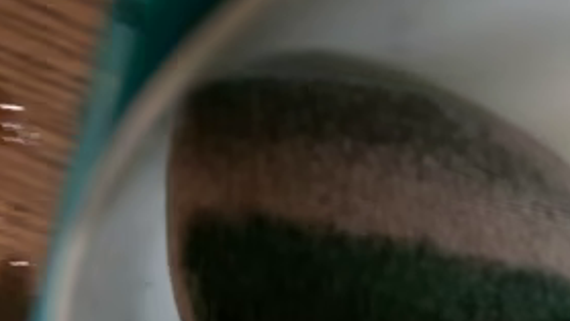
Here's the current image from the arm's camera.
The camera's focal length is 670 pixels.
Camera distance of the spot at pixel (293, 5)? (Unit: mm) Answer: About 72 millimeters
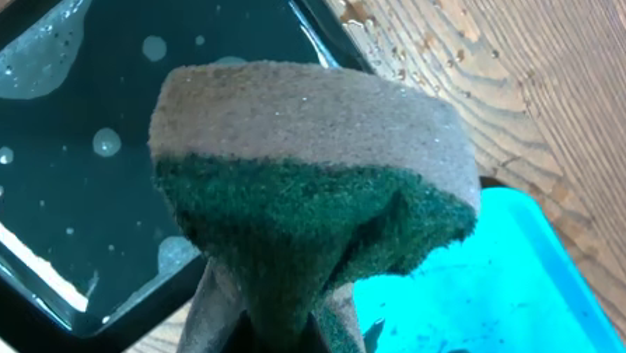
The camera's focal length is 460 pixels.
Camera distance of the spot at pixel (234, 238)? (Unit: mm) Answer: About 71 millimeters
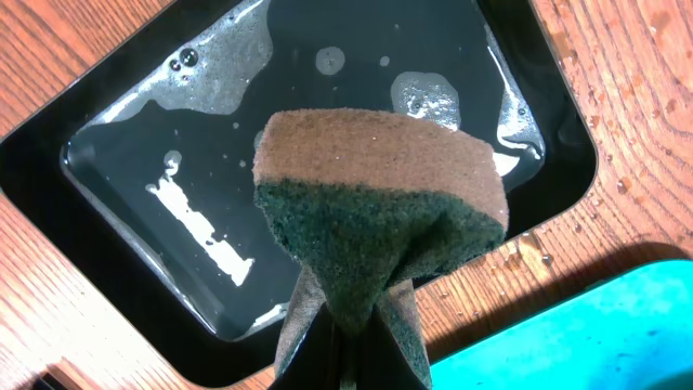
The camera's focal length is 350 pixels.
Camera distance of the spot at pixel (60, 208)? (Unit: mm) Answer: About 205 millimeters
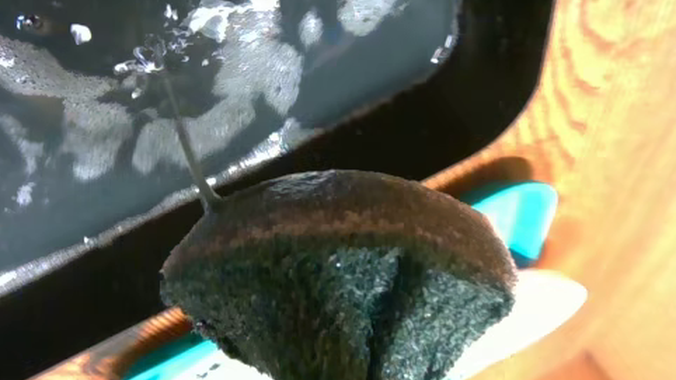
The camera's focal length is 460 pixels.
Camera distance of the spot at pixel (422, 163)? (Unit: mm) Answer: About 162 millimeters
